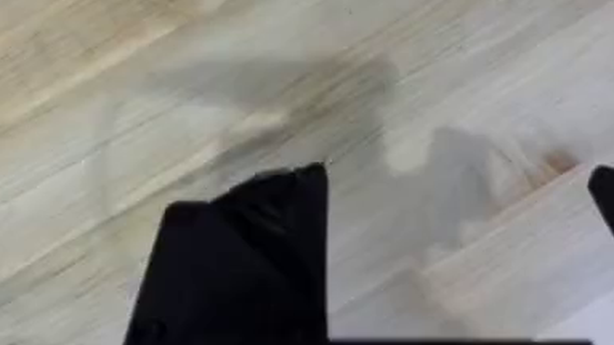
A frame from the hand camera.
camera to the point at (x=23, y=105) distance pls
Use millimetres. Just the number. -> 410
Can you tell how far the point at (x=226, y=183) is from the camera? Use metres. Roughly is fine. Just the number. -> 0.41
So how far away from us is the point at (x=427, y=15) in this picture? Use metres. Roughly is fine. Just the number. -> 0.41
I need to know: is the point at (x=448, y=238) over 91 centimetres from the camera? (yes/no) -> no
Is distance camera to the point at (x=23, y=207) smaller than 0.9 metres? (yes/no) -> yes
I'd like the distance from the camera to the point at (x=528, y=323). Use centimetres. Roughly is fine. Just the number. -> 42
